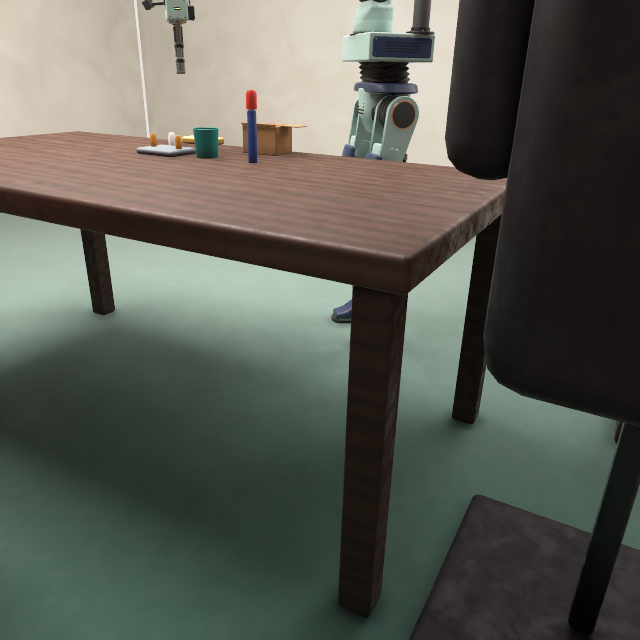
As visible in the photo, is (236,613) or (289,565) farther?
(289,565)

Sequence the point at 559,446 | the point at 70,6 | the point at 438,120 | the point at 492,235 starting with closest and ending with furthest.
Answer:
1. the point at 492,235
2. the point at 559,446
3. the point at 438,120
4. the point at 70,6

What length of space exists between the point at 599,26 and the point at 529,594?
990mm

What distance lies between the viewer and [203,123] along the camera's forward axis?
4.915m

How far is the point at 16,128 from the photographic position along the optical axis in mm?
4140

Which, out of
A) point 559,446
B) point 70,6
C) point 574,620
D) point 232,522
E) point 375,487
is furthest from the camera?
point 70,6

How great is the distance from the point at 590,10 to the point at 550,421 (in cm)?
133.8

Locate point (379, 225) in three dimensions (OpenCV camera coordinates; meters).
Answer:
(0.097, -0.155, 0.916)

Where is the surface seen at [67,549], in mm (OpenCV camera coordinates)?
(-553, 503, 1227)

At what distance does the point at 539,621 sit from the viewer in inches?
41.07

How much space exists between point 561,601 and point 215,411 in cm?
105.8

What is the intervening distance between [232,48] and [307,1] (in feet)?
2.502

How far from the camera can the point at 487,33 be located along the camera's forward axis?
2.441ft

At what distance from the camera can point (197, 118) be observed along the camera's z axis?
16.168 ft

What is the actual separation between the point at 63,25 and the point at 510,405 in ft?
14.390

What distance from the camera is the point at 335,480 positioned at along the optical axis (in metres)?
1.453

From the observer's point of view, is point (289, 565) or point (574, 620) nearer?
point (574, 620)

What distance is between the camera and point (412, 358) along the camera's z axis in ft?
6.848

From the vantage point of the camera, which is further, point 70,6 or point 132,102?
point 132,102

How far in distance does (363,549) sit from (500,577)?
0.327 metres

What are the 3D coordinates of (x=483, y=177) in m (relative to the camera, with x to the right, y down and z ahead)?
(0.245, -0.214, 0.840)

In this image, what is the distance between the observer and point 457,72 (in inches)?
31.32

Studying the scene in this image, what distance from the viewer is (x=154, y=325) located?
2308mm
